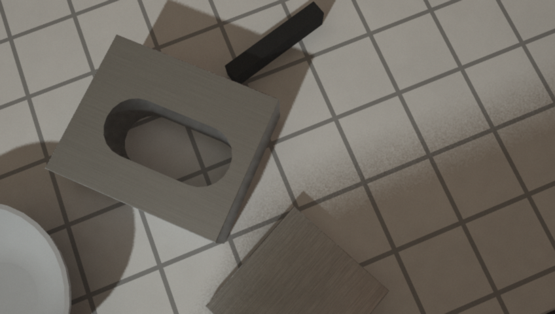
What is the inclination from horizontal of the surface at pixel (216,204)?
0°
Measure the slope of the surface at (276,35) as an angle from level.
0°
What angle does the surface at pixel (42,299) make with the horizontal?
4°
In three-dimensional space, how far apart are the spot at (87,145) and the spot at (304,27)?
0.176 m
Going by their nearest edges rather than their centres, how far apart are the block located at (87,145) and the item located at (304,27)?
0.009 m
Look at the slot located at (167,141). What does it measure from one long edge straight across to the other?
0.041 m
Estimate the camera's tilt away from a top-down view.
12°
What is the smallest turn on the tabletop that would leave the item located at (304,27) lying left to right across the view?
38°
